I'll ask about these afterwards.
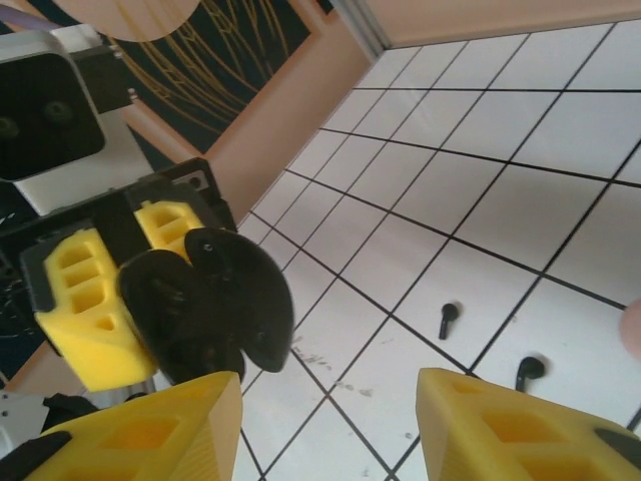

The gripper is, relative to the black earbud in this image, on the left.
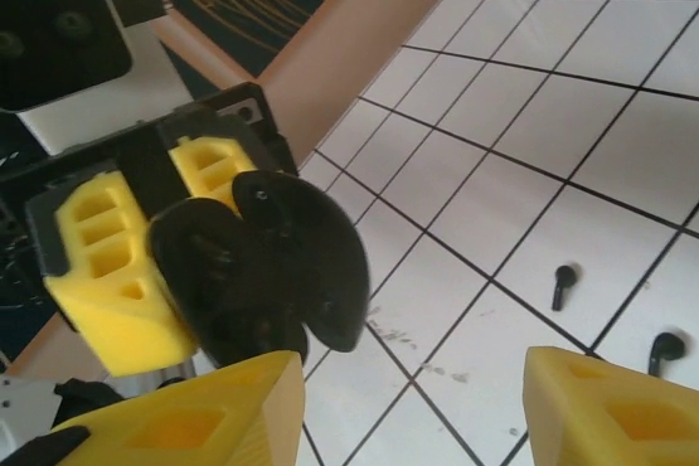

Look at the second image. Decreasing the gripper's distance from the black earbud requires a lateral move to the right.
